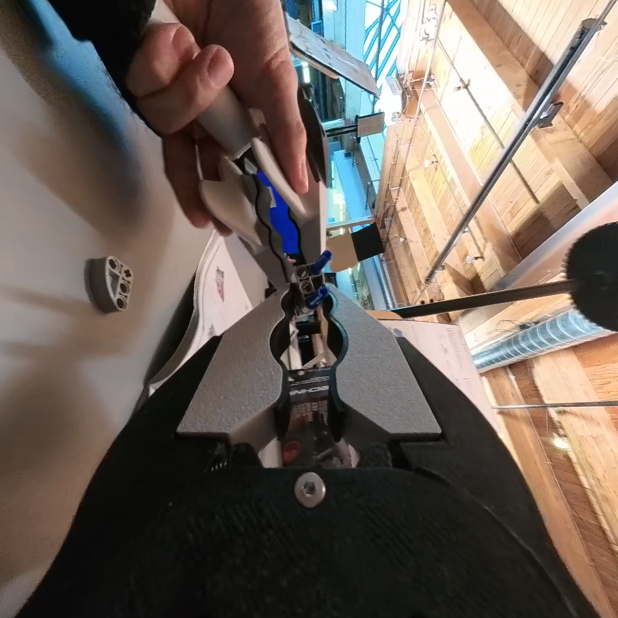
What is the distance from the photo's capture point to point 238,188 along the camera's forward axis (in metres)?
0.17

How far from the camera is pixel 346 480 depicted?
2.00 inches

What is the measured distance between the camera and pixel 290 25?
1036 millimetres

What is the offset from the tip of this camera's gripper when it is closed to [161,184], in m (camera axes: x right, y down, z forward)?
(-0.105, -0.074, 0.031)

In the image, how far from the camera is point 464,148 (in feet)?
13.34

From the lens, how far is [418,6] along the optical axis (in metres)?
3.81

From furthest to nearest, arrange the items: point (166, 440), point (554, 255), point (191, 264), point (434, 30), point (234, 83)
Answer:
point (434, 30) → point (554, 255) → point (191, 264) → point (234, 83) → point (166, 440)

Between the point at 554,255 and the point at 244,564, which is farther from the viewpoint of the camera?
the point at 554,255

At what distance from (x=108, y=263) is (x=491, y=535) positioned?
0.501ft

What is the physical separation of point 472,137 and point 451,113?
65.7 cm

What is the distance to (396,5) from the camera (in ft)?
14.98

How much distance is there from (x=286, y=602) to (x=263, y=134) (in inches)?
6.91

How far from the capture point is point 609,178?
7.472ft

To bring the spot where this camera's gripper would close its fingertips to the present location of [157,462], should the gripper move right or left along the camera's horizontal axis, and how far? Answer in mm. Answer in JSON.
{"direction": "left", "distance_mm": 33}

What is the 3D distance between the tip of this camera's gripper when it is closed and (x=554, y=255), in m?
2.41

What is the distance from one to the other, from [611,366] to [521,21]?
147.17 inches

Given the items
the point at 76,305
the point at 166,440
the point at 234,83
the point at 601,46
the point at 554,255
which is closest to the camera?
the point at 166,440

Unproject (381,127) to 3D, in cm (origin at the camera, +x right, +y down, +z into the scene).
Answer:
(90.3, -227.0, 324.0)

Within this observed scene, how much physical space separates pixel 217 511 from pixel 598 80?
3887 millimetres

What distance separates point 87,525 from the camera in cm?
4.8

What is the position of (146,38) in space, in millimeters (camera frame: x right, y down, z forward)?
(-67, -112, 107)

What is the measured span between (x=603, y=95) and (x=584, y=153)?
430 mm

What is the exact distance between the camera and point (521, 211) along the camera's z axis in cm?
329.1

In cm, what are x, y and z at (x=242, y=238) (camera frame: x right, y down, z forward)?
(-3.9, -4.2, 15.4)

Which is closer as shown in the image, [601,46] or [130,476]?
[130,476]

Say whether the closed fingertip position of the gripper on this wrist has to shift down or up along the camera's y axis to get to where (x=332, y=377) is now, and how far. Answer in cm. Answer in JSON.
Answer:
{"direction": "down", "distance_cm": 3.5}

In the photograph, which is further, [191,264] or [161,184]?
[191,264]
